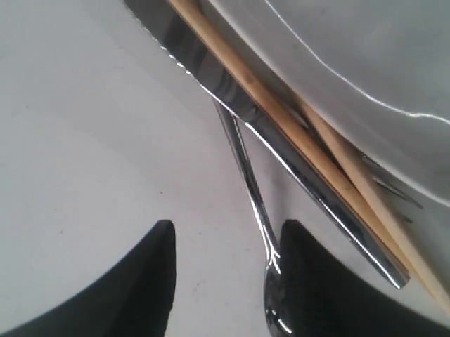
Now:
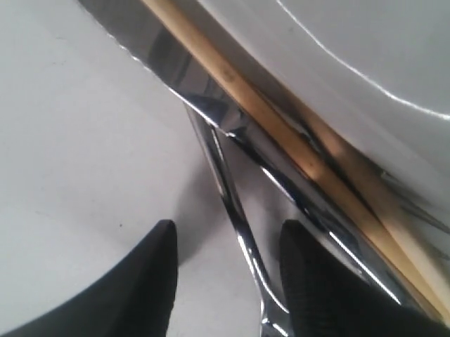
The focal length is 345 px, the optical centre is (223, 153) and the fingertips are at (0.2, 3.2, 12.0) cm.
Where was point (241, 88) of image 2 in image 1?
[258, 89]
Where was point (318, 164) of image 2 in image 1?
[314, 147]
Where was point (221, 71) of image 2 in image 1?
[243, 75]
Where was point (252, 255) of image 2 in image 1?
[262, 219]
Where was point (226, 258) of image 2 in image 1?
[241, 220]
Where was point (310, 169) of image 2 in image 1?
[306, 150]
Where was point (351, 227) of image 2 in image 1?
[338, 198]
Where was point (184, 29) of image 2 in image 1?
[216, 41]
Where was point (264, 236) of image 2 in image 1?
[271, 204]
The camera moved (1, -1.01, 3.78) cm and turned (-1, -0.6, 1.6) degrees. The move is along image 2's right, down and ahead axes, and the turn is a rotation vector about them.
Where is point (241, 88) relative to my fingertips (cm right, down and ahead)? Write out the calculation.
In image 1: (258, 89)
Lens distortion: small
With the camera's turn undone = (258, 89) rotated by (1, 0.6, -1.6) degrees = (260, 82)
Shift in x = 260 − 241 = 19 px
Pixels from centre = 260 − 223 = 37 px
Depth = (focal length × move right − pixels from centre × move ahead) ÷ shift = (345 × 1 − 37 × 3.78) ÷ 19 = (345 − 139.86) ÷ 19 = 205.14 ÷ 19 = 10.8 cm
Right of the camera = (x − centre x) × depth ÷ focal length = (241 − 223) × 10.8 ÷ 345 = 0.6 cm
Down from the camera = (y − centre y) × depth ÷ focal length = (88 − 153) × 10.8 ÷ 345 = -2.0 cm
From the fingertips = (right, down, depth) − fingertips = (0.6, -2.0, 10.8) − (0.2, 3.2, 12.0) = (0.4, -5.2, -1.2) cm
Between the fingers? no
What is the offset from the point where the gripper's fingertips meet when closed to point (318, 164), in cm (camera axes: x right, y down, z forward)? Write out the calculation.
In image 1: (314, 147)
Lens distortion: small
With the camera's turn undone = (314, 147) rotated by (1, 0.6, -1.6) degrees = (318, 138)
Shift in y = 138 − 164 = -26 px
Pixels from centre = 138 − 153 = -15 px
Depth = (focal length × move down − pixels from centre × move ahead) ÷ shift = (345 × (-1.01) − (-15) × 3.78) ÷ (-26) = (-348.45 − (-56.7)) ÷ (-26) = -291.75 ÷ (-26) = 11.2 cm
Right of the camera = (x − centre x) × depth ÷ focal length = (318 − 223) × 11.2 ÷ 345 = 3.1 cm
Down from the camera = (y − centre y) × depth ÷ focal length = (164 − 153) × 11.2 ÷ 345 = 0.4 cm
From the fingertips = (right, down, depth) − fingertips = (3.1, 0.4, 11.2) − (0.2, 3.2, 12.0) = (2.9, -2.8, -0.8) cm
Between the fingers? no
